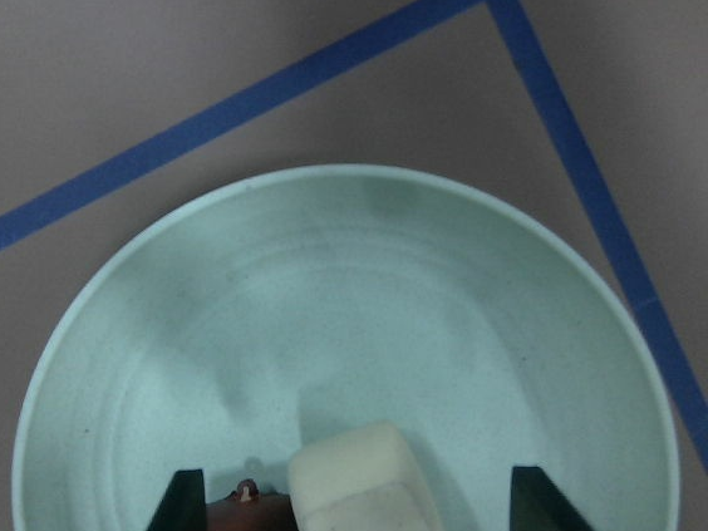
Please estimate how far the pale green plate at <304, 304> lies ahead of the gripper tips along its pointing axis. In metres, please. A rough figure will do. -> 0.04 metres.
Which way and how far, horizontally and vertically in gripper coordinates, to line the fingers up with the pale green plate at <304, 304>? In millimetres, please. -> Left 14 millimetres and up 46 millimetres.
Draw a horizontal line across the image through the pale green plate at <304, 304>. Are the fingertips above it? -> No.
